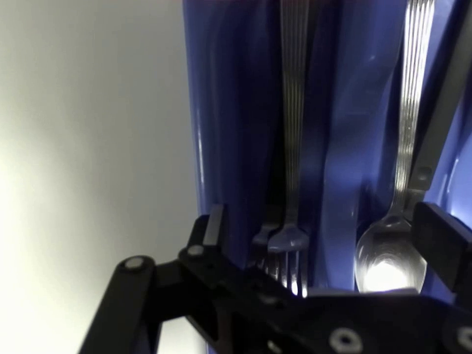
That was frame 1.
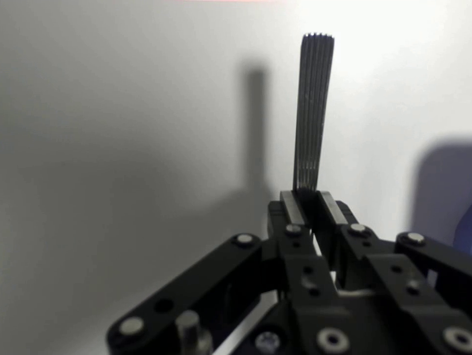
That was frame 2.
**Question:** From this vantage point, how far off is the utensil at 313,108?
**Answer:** Roughly 5.8 inches from the viewpoint.

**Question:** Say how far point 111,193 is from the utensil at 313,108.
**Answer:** Around 5.0 inches.

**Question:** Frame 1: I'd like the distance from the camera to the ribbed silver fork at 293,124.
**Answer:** Roughly 7.1 inches.

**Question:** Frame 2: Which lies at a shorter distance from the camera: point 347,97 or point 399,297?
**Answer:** point 399,297

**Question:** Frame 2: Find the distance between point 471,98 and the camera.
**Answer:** Point 471,98 sits about 7.7 inches away.

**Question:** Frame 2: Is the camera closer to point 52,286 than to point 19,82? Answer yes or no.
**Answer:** no

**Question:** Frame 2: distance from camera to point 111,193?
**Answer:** Depth: 7.9 inches.

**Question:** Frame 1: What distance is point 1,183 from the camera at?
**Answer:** 8.8 inches from the camera.

